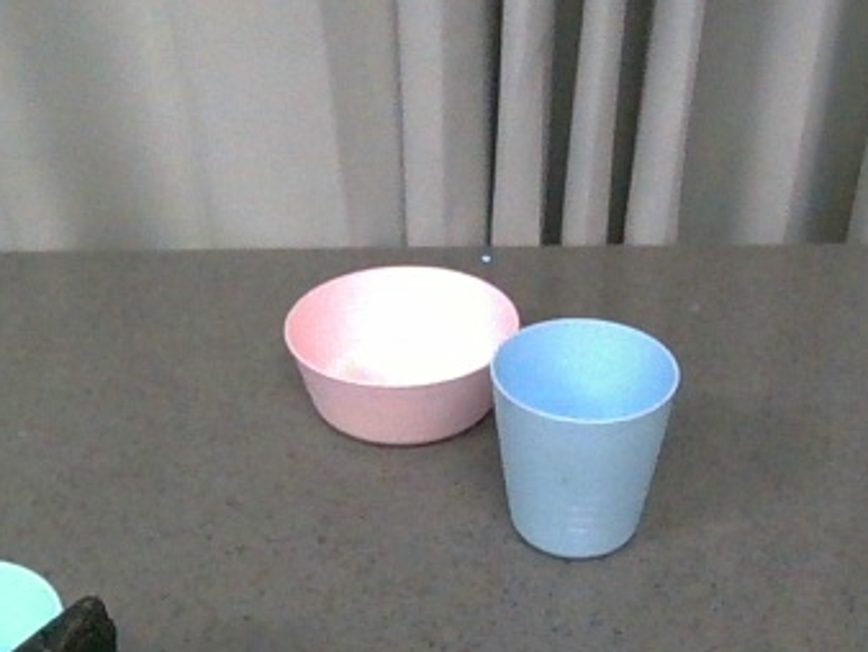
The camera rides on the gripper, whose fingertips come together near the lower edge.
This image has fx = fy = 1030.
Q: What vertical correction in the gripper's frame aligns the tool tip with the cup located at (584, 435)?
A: Down: 142mm
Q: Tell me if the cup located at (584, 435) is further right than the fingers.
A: Yep
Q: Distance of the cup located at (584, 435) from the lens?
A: 394mm
